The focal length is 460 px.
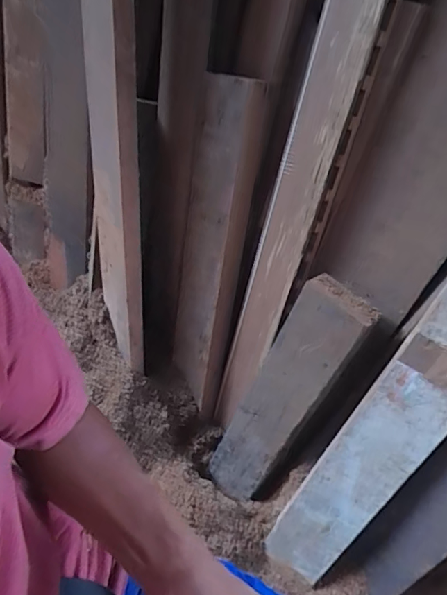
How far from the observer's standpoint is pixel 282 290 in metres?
0.89

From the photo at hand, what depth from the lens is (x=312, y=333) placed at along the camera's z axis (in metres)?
0.78

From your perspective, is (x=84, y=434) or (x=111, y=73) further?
(x=111, y=73)

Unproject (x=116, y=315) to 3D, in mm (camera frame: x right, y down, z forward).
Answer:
(-237, 39, 1023)

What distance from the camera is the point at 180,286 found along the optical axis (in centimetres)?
101.0

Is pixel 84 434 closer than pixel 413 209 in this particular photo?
Yes

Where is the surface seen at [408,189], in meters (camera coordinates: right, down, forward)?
(0.285, -0.166, 0.707)

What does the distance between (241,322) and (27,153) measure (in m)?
0.60

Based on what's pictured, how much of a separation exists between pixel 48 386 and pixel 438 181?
604 mm

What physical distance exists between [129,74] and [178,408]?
70.4cm

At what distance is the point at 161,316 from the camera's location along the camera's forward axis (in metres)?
1.09

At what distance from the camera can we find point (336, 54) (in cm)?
65.1

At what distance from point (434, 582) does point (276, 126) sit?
890mm

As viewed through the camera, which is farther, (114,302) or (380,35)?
(114,302)

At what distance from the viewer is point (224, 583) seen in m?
0.30

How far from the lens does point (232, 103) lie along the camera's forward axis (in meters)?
0.78

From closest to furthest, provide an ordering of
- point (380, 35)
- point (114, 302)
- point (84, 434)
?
point (84, 434)
point (380, 35)
point (114, 302)

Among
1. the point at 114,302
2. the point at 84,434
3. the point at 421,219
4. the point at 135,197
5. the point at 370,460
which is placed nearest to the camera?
the point at 84,434

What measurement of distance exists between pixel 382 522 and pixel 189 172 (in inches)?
29.18

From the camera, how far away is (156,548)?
1.127 feet

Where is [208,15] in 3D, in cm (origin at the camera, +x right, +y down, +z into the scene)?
(-2.4, -45.2, 73.6)

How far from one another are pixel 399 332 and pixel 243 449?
418 millimetres

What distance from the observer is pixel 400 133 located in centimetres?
71.2
